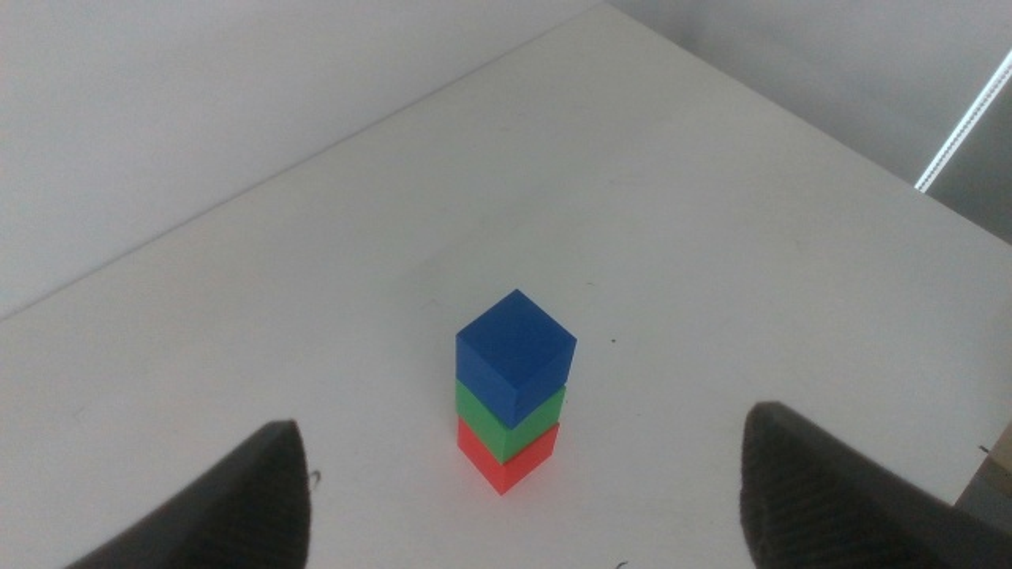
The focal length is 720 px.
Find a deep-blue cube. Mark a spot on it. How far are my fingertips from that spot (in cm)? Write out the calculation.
Where the fingertips would meet: at (529, 470), depth ≈ 11.9 cm
Deep-blue cube: at (514, 345), depth ≈ 38.7 cm
Forward = object depth - fingertip depth = 38.7 - 11.9 = 26.8 cm
Right of the fingertips ≈ 0.1 cm
Down from the fingertips ≈ 0.2 cm
Distance = sqrt(forward^2 + right^2 + down^2) = sqrt(26.8^2 + 0.1^2 + 0.2^2) = 26.8 cm
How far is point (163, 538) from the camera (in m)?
0.082
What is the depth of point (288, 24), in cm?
59.7
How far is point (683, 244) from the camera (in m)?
0.662
